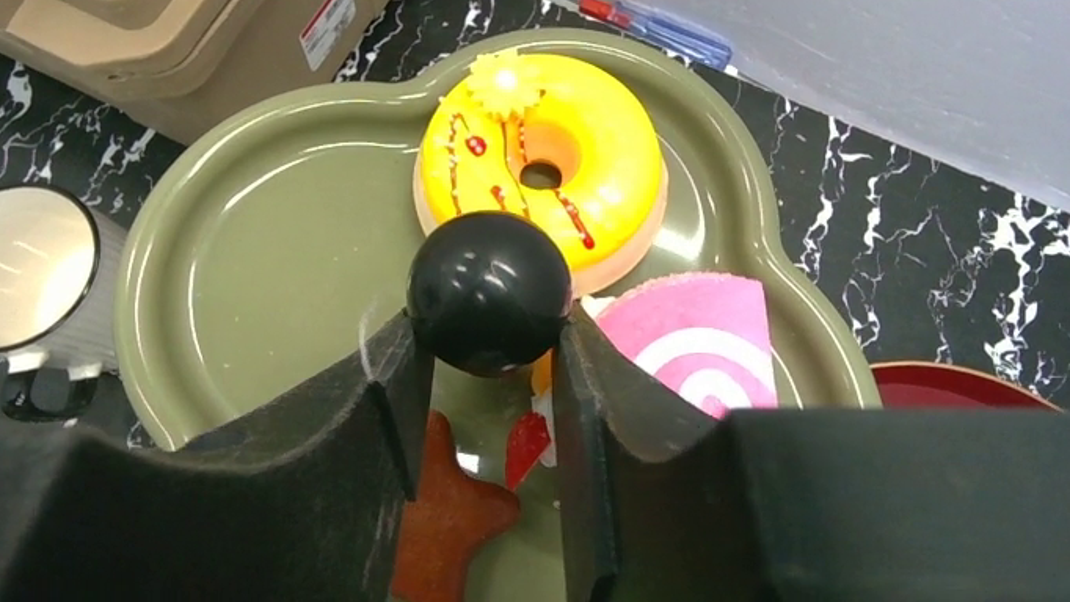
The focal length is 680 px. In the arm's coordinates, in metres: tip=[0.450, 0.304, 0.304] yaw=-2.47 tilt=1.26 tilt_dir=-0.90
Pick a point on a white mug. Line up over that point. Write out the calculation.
White mug: at (18, 265)
Going straight down, the gripper lands at: (489, 314)
Gap right in the picture ≈ -0.243 m
Gap up in the picture ≈ 0.075 m
Picture right, in the arm's axes = (cos(yaw), sin(yaw)) = (cos(-2.47), sin(-2.47)) = (-0.783, -0.622)
Picture up, in the arm's axes = (-sin(yaw), cos(yaw)) = (0.622, -0.783)
Move = gap right × picture right + gap up × picture up = -0.243 × (-0.783, -0.622) + 0.075 × (0.622, -0.783) = (0.237, 0.092) m
New position = tip + move = (0.450, 0.304) + (0.237, 0.092) = (0.687, 0.396) m
Length of the move = √(0.237² + 0.092²) = 0.254 m
Lined up already (within 0.02 m)? 0.254 ≥ 0.02, so no
